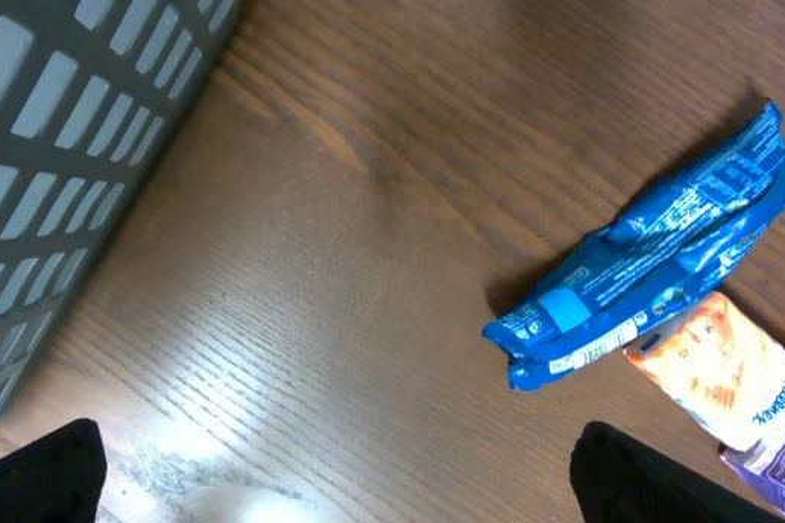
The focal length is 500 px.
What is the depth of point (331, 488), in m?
0.294
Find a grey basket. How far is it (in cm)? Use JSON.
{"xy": [18, 98], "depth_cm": 13.2}
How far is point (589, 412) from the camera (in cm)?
28.5
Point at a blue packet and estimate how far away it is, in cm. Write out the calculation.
Location: (643, 268)
Opposite edges: (621, 216), (688, 305)
Size in pixels = √((688 - 621)² + (305 - 216)²) = 111 px
Physical size ≈ 5.6 cm
Distance from the camera = focal length × physical size / size in pixels = 500 × 5.6 / 111 = 25.2 cm
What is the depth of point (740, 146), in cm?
25.7
